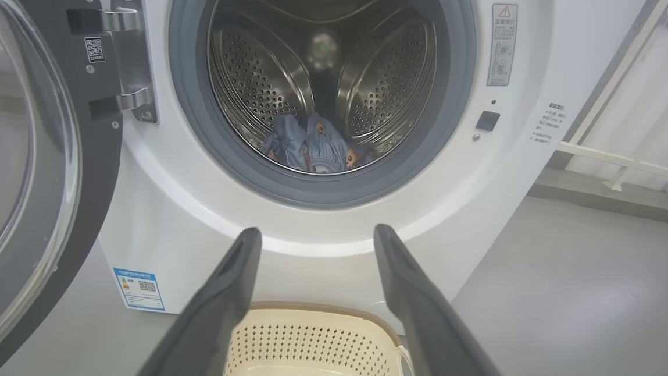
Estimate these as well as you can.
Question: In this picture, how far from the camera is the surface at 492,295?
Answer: I'd say 696 mm.

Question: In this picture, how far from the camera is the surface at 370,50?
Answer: I'd say 550 mm.

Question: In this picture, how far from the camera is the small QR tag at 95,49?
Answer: I'd say 211 mm.

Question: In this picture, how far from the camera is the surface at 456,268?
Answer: I'd say 435 mm.

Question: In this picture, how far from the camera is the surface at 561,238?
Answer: I'd say 986 mm.

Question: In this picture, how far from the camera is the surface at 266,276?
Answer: I'd say 430 mm.

